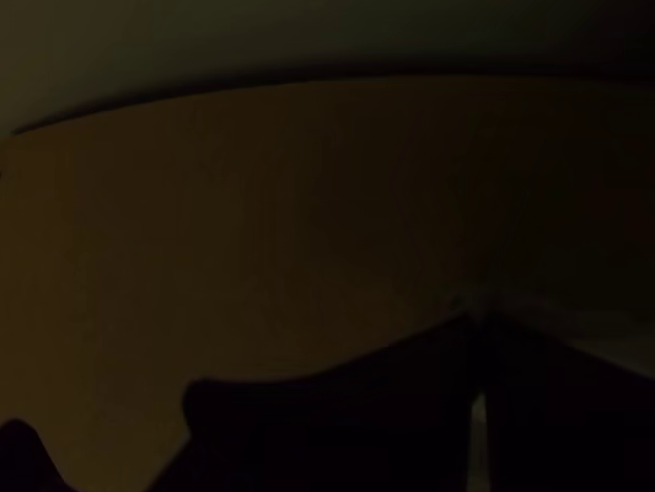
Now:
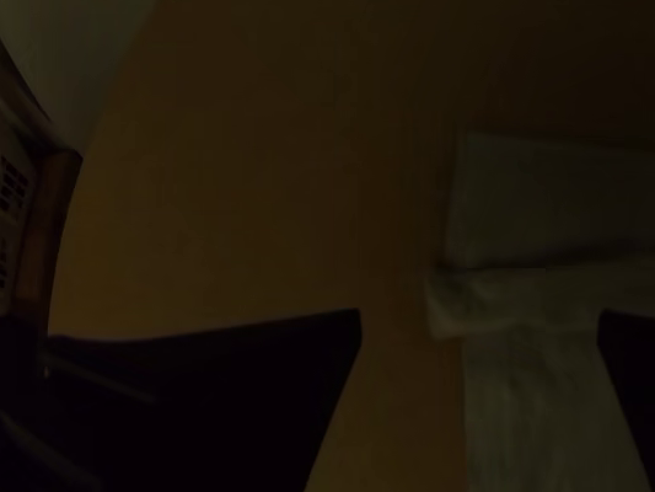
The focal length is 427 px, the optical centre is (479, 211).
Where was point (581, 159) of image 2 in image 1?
out of view
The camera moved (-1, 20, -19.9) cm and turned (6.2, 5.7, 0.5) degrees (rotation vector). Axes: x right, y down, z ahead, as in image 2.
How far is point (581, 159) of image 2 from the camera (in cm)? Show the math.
Match in image 1: out of view, so can't triangulate
Depth ≈ 26.4 cm
